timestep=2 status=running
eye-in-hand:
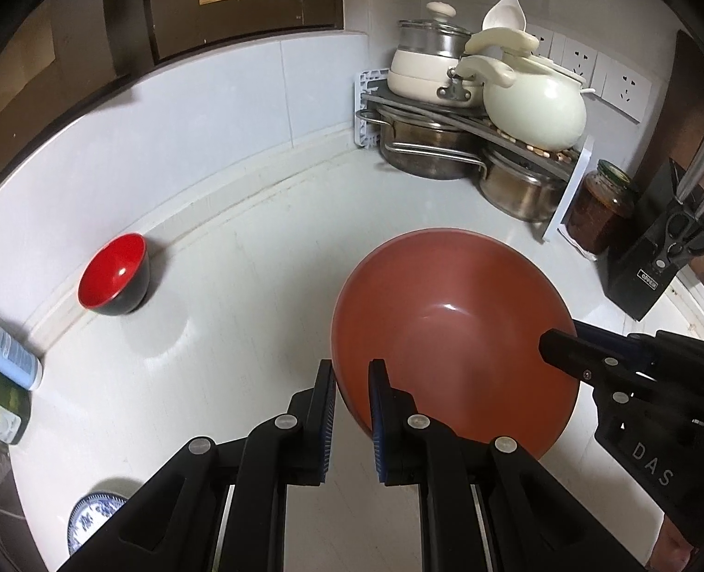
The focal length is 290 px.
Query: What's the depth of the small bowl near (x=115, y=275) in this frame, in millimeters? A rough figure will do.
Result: 296
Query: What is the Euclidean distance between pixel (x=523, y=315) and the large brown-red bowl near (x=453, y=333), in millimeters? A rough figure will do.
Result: 46
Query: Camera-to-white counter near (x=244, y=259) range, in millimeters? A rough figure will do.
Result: 344
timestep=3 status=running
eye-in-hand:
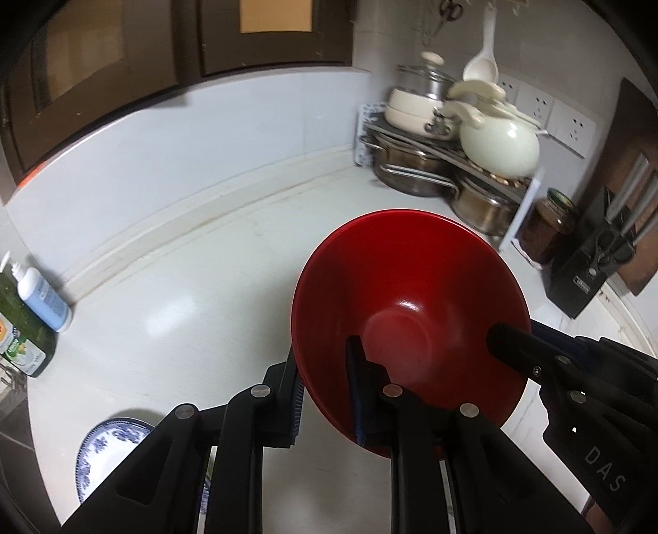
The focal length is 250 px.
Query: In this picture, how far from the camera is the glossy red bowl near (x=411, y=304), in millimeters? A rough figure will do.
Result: 155
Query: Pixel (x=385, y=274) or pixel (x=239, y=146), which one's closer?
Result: pixel (x=385, y=274)
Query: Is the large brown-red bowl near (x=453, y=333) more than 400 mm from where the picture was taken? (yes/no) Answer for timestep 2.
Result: No.
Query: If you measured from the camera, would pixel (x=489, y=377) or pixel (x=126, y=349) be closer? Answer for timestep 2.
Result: pixel (x=489, y=377)
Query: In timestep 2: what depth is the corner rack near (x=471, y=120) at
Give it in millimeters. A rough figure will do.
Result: 349
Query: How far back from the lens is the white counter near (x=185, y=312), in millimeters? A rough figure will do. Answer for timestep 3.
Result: 307
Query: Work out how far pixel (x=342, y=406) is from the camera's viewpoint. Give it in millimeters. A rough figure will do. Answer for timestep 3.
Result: 101
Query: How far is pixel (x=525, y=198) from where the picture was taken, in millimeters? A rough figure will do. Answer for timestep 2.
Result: 364
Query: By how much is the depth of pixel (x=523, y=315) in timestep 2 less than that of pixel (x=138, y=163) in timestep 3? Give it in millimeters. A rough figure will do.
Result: 136
